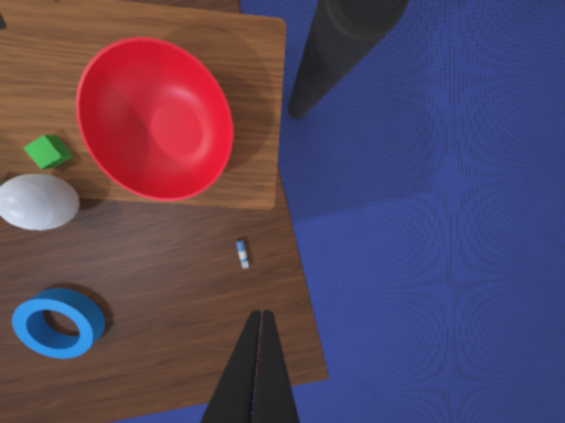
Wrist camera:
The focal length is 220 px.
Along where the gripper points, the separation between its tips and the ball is 13.8 centimetres.
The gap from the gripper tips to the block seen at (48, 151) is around 33.1 centimetres.
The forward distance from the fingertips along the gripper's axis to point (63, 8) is 20.5 centimetres.
